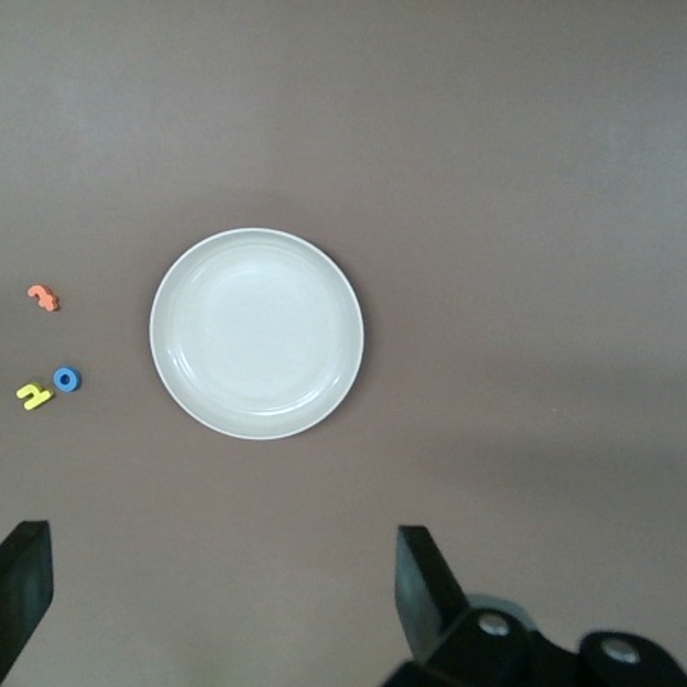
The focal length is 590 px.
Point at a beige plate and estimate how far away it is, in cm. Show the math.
Position in the image: (257, 333)
Opposite edges: (149, 334), (364, 334)
Size in pixels = 364 − 149 = 215 px
True size ≈ 20.0 cm
Depth = focal length × true size ÷ size in pixels = 590 × 20.0 ÷ 215 = 54.9 cm
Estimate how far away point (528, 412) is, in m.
0.54
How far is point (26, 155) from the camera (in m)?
0.57
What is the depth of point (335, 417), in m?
0.57
